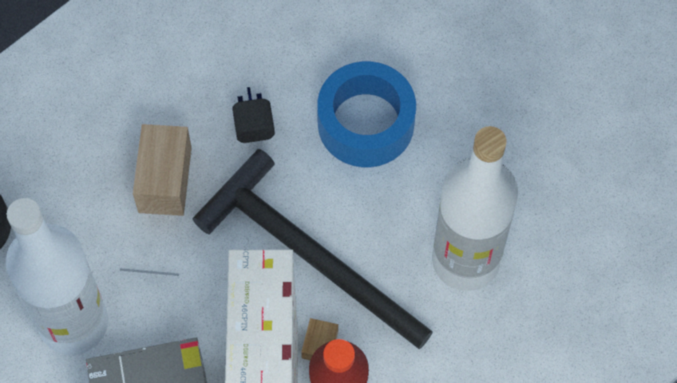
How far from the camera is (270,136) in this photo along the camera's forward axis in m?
1.79

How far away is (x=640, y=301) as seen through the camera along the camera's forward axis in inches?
67.99

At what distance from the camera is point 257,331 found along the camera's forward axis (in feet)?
4.82

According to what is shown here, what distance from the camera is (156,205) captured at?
1745 mm

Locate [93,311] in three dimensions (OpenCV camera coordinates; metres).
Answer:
(-0.254, 0.125, 1.637)

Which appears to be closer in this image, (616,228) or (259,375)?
(259,375)

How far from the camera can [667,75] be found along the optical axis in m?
1.84

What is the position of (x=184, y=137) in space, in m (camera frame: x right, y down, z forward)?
(-0.170, -0.060, 1.747)

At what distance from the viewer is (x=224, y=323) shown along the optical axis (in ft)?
5.63

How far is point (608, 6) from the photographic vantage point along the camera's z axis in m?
1.88

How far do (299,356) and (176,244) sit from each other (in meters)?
0.19

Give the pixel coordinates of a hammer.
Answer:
(303, 246)

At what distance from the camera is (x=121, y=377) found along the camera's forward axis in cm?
160.6

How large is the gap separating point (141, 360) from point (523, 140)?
0.51 meters

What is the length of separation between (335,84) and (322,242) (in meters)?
0.18

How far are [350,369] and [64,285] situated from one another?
291 millimetres

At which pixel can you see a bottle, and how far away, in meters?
[338,364], 1.533 meters

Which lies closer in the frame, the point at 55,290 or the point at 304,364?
the point at 55,290

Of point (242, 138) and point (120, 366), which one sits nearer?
point (120, 366)
